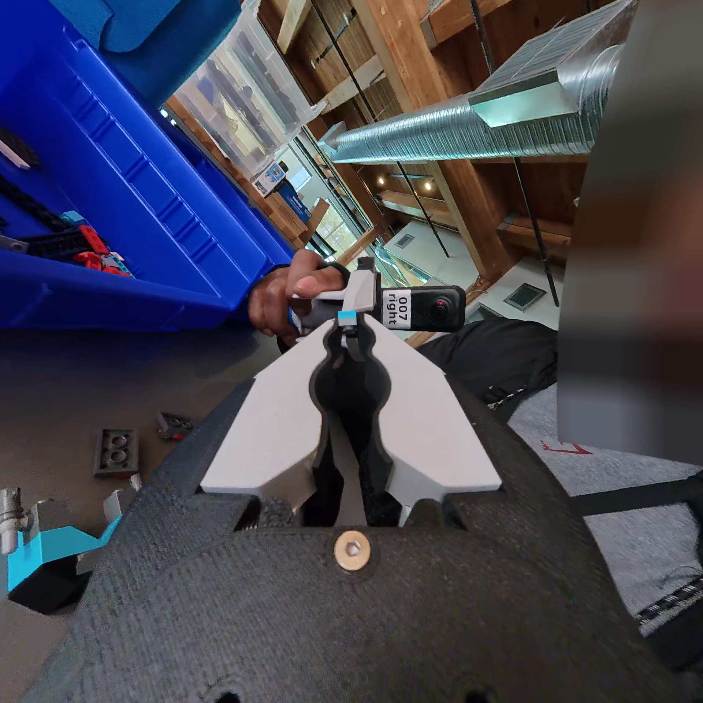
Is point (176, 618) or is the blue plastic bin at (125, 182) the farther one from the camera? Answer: blue plastic bin at (125, 182)
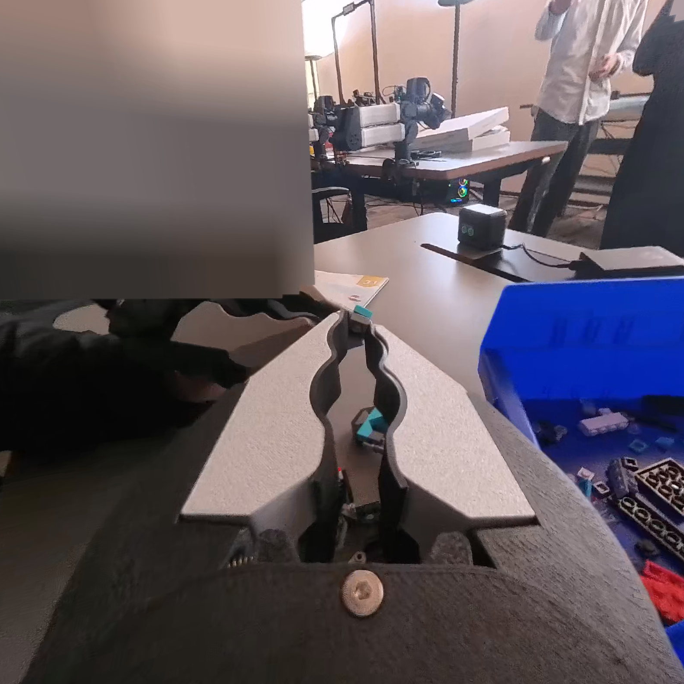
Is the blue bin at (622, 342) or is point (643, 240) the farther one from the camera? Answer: point (643, 240)
